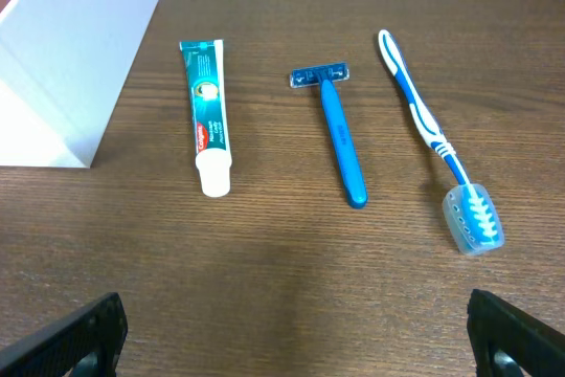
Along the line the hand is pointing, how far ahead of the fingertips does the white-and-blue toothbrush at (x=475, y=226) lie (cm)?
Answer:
Approx. 7.6 centimeters.
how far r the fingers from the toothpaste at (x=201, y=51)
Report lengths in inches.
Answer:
Close to 9.0 inches.
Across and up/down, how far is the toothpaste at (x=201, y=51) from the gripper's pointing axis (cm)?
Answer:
It's 6.9 centimeters to the left and 5.8 centimeters up.
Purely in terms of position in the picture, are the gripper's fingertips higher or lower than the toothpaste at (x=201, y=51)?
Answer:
In the picture, the gripper's fingertips appear lower than the toothpaste at (x=201, y=51).
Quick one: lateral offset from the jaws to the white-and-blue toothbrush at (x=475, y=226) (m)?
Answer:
About 0.095 meters to the right, I think.
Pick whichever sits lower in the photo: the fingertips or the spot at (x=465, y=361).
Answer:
The spot at (x=465, y=361) is lower in the photo.
